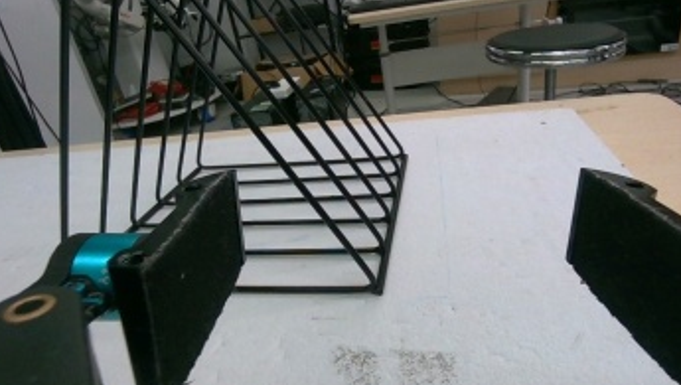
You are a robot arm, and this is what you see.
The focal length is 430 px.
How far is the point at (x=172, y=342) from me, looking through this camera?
about 73 mm
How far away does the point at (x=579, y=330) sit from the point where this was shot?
about 174 mm
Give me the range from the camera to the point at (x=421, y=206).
about 283 mm
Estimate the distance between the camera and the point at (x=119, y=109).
about 2808 mm
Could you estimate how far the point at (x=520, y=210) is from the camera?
about 258 mm
